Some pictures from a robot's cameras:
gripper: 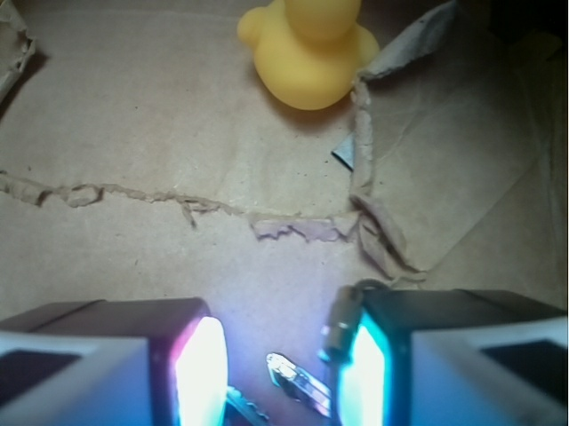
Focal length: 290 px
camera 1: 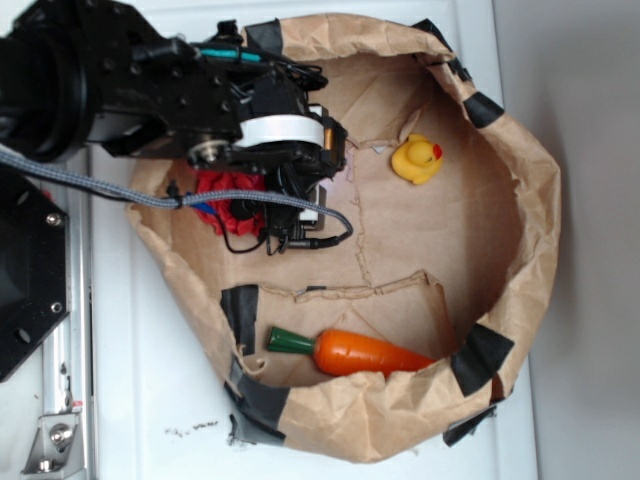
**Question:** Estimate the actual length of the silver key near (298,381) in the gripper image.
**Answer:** 0.017 metres

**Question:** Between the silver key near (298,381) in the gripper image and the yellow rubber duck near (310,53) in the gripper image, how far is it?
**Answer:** 0.076 metres

